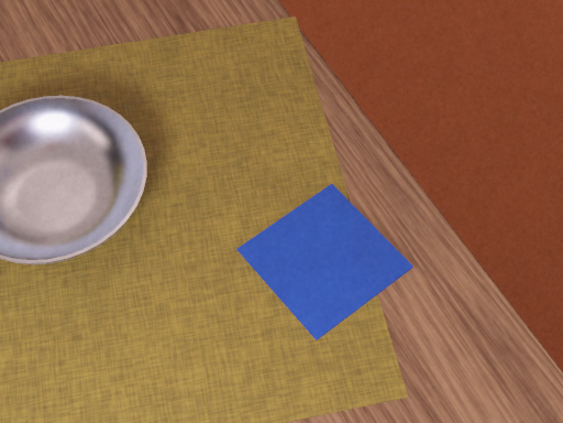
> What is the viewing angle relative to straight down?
31°
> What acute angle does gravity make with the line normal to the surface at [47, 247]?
28°
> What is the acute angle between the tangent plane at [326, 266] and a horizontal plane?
0°
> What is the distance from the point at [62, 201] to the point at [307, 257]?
22.6 cm
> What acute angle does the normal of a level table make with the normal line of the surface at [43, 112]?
57°
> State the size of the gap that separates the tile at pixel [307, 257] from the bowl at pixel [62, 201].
9.4 cm
